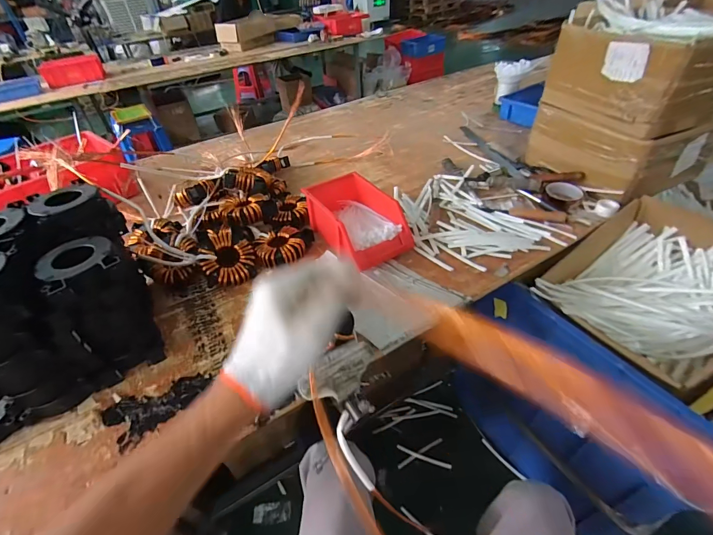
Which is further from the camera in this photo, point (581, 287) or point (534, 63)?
point (534, 63)

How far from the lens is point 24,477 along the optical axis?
0.494 meters

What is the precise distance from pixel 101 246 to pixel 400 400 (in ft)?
3.681

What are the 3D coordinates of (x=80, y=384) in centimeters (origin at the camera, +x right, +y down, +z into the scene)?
(-46.3, 19.5, 56.3)

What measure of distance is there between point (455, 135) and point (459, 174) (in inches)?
14.58

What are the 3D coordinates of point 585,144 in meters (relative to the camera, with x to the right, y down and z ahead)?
(0.617, -0.333, 0.962)

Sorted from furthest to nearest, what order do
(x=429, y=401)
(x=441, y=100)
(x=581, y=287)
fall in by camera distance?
1. (x=441, y=100)
2. (x=429, y=401)
3. (x=581, y=287)

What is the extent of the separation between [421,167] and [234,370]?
3.342 ft

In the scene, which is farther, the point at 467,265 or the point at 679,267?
the point at 679,267

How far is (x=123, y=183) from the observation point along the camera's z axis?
104.9 cm

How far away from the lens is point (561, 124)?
39.78 inches

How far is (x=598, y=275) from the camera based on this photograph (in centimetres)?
97.0

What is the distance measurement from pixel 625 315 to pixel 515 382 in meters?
0.326

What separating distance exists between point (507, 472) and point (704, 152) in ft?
3.746

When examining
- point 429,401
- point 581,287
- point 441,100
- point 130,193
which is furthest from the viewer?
point 441,100

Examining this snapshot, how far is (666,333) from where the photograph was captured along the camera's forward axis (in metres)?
0.808

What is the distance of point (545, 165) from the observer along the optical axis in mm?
1100

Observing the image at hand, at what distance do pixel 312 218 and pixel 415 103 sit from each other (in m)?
1.186

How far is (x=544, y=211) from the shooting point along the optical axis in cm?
93.1

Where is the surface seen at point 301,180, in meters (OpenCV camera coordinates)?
(-0.182, -0.284, 1.118)

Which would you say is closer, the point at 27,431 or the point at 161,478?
the point at 161,478

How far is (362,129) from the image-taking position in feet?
4.943

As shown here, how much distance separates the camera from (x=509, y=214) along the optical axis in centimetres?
91.8
